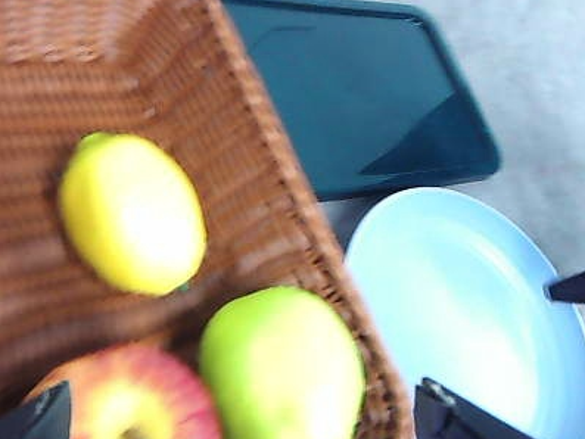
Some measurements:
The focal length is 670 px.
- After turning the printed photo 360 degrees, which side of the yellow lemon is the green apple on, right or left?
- right
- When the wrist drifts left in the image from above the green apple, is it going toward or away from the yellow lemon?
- toward
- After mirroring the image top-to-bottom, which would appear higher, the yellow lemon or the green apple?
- the green apple
